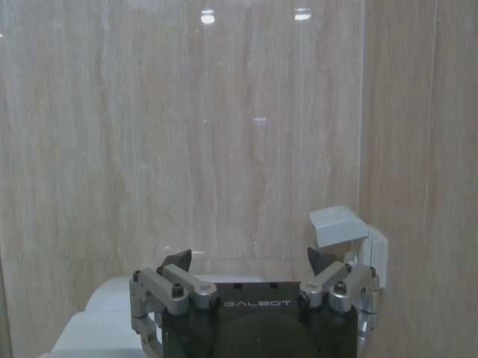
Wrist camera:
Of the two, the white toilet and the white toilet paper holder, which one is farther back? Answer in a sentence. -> In this photo, of the white toilet and the white toilet paper holder, the more distant one is the white toilet paper holder.
